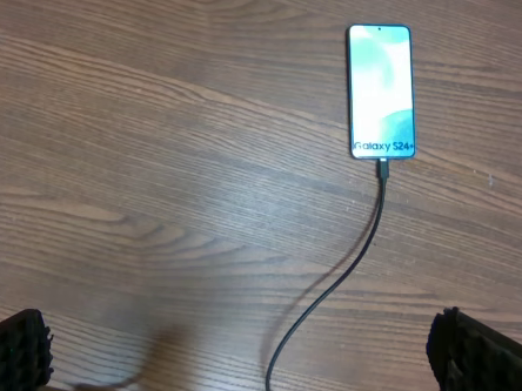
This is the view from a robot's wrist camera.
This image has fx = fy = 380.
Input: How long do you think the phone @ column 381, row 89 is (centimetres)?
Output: From one end to the other, the phone @ column 381, row 89 is roughly 15.5 cm.
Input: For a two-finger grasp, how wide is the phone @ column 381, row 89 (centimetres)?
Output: A gripper closing on the phone @ column 381, row 89 needs an opening of about 7.5 cm.
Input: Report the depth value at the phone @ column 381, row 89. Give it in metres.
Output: The estimated depth of the phone @ column 381, row 89 from the camera is 0.436 m.
